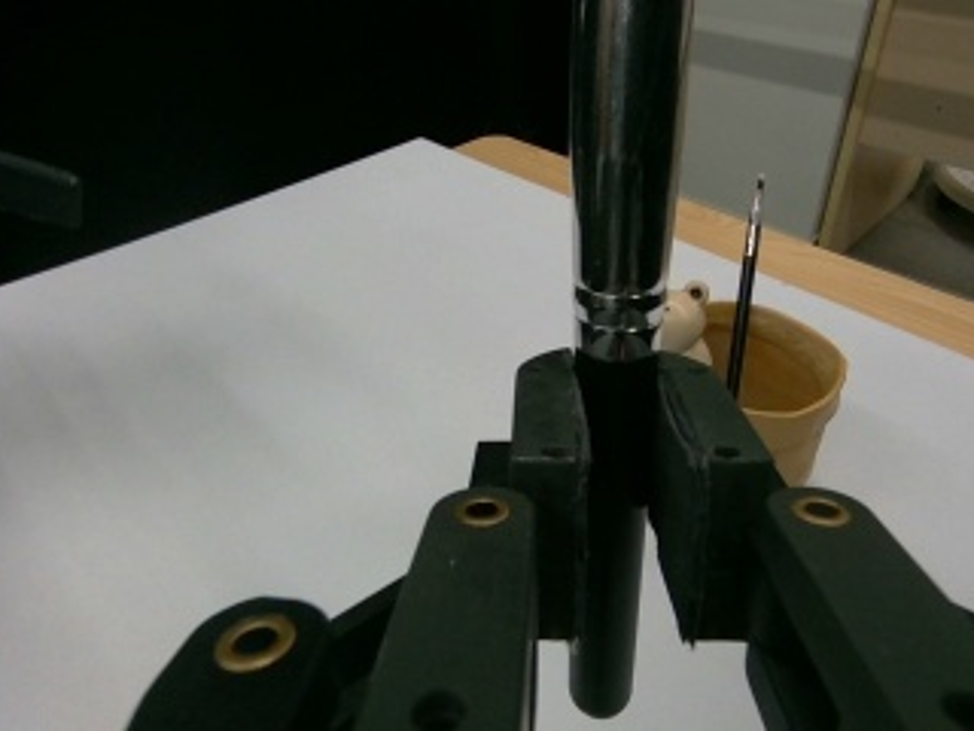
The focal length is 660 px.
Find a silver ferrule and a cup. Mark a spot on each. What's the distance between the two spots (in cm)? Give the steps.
Silver ferrule: at (610, 306), depth: about 7.7 cm
Cup: at (792, 360), depth: about 28.8 cm
Offset across the image: about 9.9 cm
Depth offset = 28.8 - 7.7 = 21.1 cm
Distance = sqrt(offset across the image^2 + depth offset^2) = sqrt(9.9^2 + 21.1^2) = 23.3 cm
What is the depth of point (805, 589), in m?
0.061
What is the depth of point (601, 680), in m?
0.103
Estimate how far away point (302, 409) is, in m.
0.360
